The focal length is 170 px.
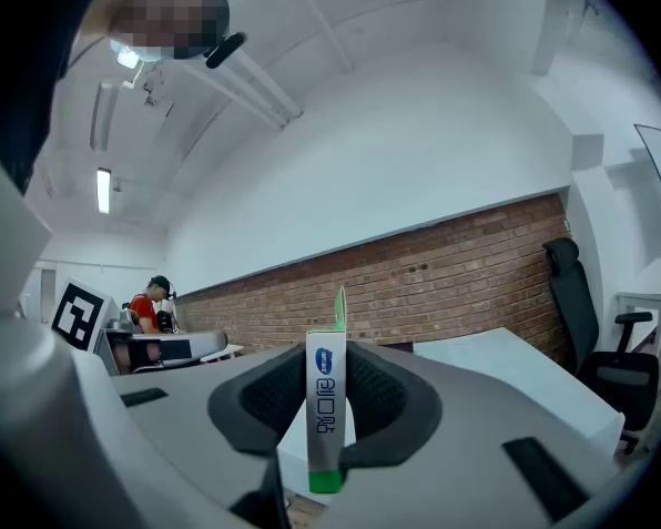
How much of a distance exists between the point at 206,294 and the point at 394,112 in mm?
2824

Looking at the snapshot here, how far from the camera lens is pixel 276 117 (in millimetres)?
1204

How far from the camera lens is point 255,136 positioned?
5.012 feet

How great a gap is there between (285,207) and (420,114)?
1.171 meters

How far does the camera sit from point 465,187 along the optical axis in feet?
2.290

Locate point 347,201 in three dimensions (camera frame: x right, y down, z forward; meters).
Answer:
(0.107, -0.392, 0.994)

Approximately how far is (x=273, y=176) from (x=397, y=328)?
59.71 inches

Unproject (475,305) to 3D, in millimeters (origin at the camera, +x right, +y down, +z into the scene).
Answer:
(815, 236, 757)

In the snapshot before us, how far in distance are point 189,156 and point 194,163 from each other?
5.38 inches

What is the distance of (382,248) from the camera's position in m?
1.023

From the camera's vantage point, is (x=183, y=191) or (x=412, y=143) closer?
(x=412, y=143)

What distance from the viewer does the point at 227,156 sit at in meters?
1.771

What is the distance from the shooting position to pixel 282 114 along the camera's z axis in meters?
1.225

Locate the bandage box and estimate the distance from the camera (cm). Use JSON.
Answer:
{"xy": [327, 406], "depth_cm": 8.8}

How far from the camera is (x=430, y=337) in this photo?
854mm

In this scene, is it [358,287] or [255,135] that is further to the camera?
[255,135]

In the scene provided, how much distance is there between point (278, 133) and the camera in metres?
1.351

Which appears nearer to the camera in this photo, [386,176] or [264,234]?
[386,176]
